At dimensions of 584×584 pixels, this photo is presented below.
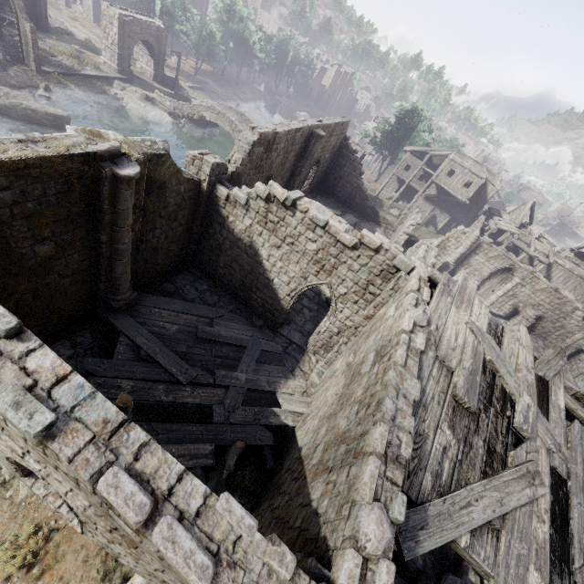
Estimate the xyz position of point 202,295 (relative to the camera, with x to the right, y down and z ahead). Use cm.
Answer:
(-444, 16, 1443)

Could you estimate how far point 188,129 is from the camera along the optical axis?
38.8 metres

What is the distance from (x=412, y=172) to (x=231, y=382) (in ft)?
133

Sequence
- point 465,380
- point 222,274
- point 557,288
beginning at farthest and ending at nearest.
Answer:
point 557,288 → point 222,274 → point 465,380

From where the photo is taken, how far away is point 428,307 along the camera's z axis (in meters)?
8.76

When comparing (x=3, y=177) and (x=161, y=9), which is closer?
(x=3, y=177)

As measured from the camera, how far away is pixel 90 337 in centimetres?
1095

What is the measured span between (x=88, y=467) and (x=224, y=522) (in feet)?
5.70

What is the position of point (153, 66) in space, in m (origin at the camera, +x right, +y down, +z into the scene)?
(-18.97, -30.99, 40.06)

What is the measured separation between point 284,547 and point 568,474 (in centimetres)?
895

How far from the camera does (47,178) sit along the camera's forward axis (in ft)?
22.4

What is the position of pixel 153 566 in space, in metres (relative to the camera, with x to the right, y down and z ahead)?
(-2.25, 4.47, 4.76)

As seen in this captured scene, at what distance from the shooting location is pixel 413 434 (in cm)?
640

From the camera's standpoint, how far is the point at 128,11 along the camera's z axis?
35.5m

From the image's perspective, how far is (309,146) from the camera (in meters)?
19.4

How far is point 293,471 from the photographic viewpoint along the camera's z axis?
27.4ft

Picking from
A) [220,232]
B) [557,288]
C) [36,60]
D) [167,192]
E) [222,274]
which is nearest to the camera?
[167,192]

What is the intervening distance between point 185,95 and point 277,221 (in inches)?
1617

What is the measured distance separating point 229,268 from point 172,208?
3907 mm

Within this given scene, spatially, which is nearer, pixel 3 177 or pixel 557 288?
pixel 3 177

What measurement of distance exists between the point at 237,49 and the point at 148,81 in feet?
91.2

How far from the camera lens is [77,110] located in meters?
29.5
